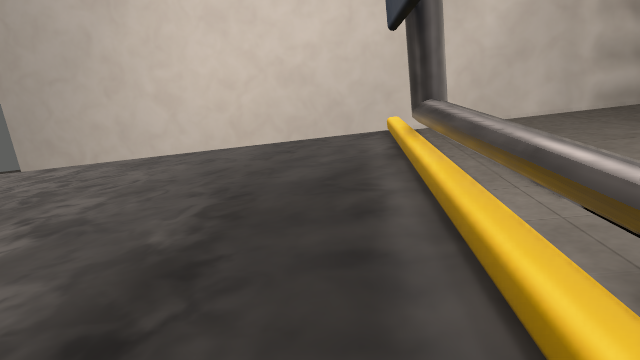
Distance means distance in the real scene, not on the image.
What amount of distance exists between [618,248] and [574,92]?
4.852m

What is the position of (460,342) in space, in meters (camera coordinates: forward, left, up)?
(0.105, -0.037, -0.042)

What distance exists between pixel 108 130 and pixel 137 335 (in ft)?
23.283

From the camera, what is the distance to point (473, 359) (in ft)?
0.322

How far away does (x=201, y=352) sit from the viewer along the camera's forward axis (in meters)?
0.115

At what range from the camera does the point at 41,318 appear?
0.479 feet

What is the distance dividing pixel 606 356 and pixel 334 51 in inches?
237.12

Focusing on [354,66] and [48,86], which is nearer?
[354,66]

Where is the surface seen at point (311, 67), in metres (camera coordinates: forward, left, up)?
(5.872, 0.124, 1.644)

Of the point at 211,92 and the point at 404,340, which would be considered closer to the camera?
the point at 404,340

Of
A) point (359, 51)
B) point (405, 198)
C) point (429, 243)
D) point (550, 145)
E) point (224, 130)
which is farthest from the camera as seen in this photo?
point (224, 130)

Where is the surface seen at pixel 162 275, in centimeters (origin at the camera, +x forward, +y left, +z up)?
(17.0, 6.6, -4.0)

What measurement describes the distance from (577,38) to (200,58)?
5.318 metres

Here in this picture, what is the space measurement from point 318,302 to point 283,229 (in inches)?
3.04

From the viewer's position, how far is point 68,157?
652.7 centimetres

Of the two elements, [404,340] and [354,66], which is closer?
[404,340]

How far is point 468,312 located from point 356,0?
6.065 m

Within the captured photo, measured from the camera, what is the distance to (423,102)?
38.2 centimetres

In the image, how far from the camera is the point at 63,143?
21.244 ft

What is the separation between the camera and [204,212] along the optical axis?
0.256m

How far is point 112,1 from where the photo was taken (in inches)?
231.43

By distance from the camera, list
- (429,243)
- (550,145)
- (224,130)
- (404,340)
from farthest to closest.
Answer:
(224,130), (429,243), (550,145), (404,340)

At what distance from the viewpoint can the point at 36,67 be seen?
20.374 ft
